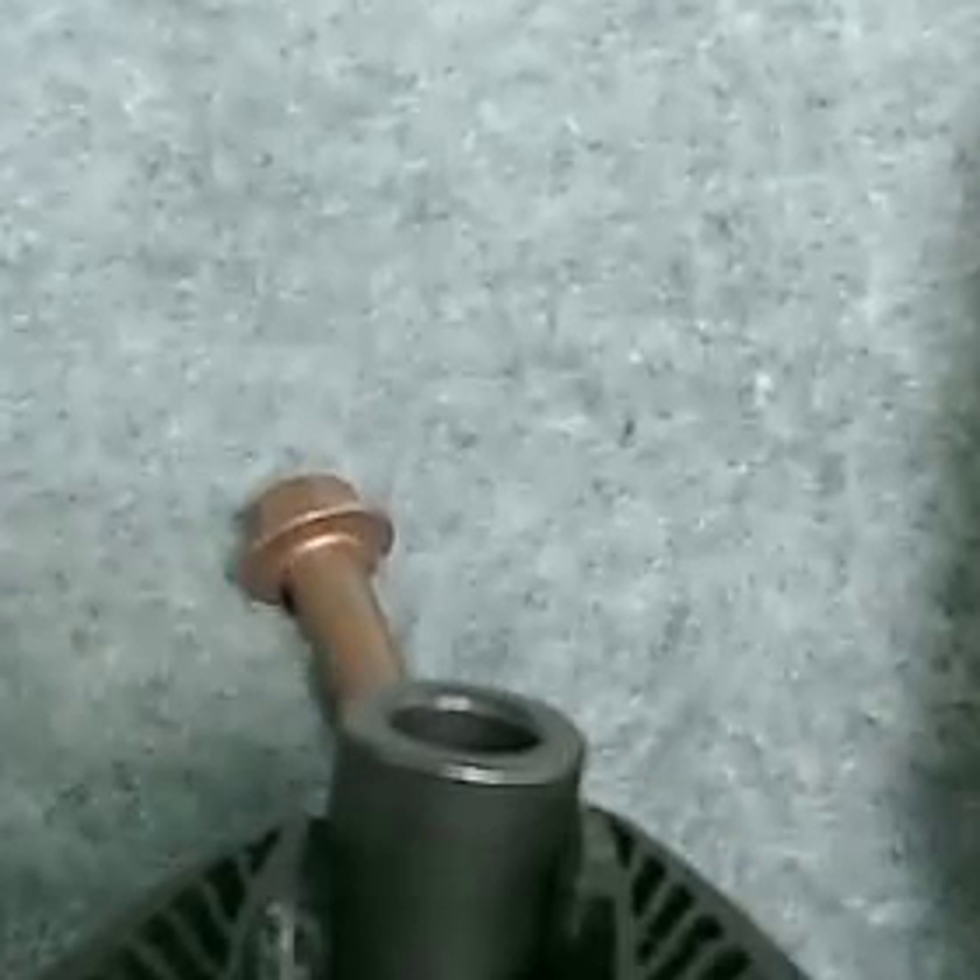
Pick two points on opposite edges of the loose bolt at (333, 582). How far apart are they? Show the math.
Actual size ≈ 1.7 cm
Edge pixels: (285, 615), (390, 545)
Size in pixels = √((390 − 285)² + (615 − 545)²) = 126 px
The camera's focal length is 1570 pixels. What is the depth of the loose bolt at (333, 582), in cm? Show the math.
Distance = focal length × actual size ÷ size in pixels = 1570 × 1.7 ÷ 126 = 21.2 cm
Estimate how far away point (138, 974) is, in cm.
10.5
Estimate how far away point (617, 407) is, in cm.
22.0
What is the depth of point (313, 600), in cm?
19.6
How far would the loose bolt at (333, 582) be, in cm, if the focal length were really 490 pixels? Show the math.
Distance = focal length × actual size ÷ size in pixels = 490 × 1.7 ÷ 126 = 6.6 cm
